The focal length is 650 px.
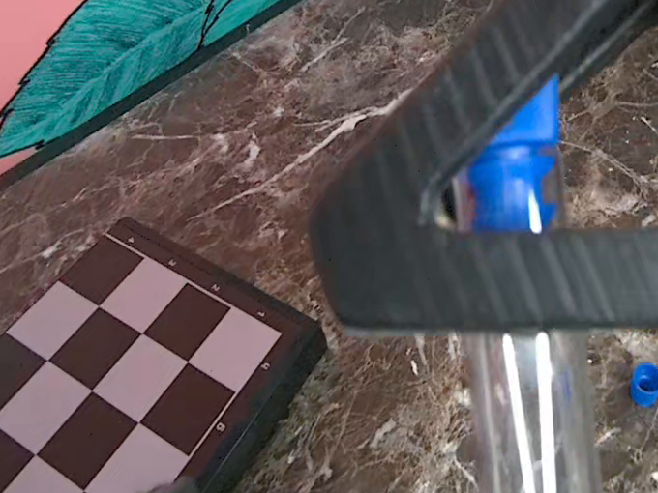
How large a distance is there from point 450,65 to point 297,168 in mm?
392

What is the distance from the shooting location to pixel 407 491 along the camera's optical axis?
0.342 meters

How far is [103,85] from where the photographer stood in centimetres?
55.6

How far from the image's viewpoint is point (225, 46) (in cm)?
55.1

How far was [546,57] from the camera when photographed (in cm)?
6.9

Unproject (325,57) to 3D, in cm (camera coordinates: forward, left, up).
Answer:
(52.2, 0.0, 14.1)

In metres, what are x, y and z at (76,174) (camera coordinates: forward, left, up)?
(0.501, 0.160, 0.050)

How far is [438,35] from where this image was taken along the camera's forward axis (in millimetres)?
512

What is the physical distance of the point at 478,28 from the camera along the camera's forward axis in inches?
2.92

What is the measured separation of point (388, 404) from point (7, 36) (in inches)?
13.63

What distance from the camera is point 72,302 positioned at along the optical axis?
0.409 metres

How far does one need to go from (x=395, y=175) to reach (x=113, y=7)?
1.640 ft

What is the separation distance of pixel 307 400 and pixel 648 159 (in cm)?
26.0

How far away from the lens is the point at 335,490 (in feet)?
1.153

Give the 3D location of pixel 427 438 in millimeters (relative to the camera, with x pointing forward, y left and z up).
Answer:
(352, -54, -91)

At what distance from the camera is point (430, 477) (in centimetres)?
34.3

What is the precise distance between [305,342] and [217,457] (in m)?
0.062
